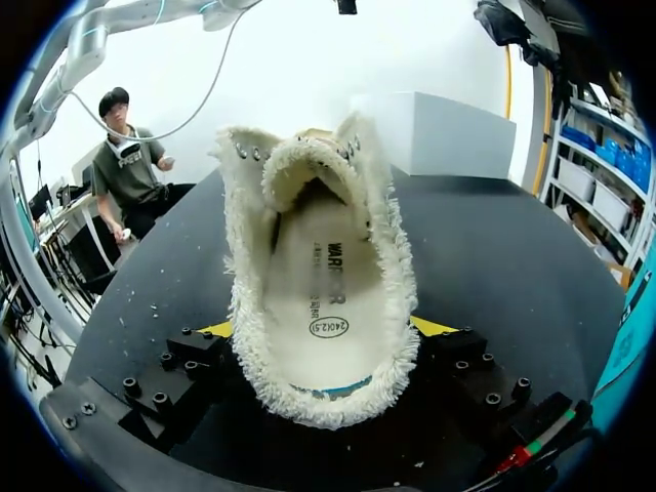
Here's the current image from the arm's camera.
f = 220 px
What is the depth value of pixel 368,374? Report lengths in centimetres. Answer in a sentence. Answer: Seen from the camera, pixel 368,374 lies at a depth of 6.9cm.
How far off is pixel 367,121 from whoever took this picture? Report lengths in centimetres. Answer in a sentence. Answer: The distance from the camera to pixel 367,121 is 9.8cm.
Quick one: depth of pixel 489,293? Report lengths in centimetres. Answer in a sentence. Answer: Relative to the camera, pixel 489,293 sits at a depth of 12.6cm.
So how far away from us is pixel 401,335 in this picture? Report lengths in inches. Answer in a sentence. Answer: Along the camera's viewing axis, pixel 401,335 is 2.7in out.
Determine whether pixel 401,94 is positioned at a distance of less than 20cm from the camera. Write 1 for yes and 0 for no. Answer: 0
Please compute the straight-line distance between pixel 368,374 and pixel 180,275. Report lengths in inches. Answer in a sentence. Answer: In the real scene, pixel 368,374 and pixel 180,275 are separated by 6.4in, point to point.
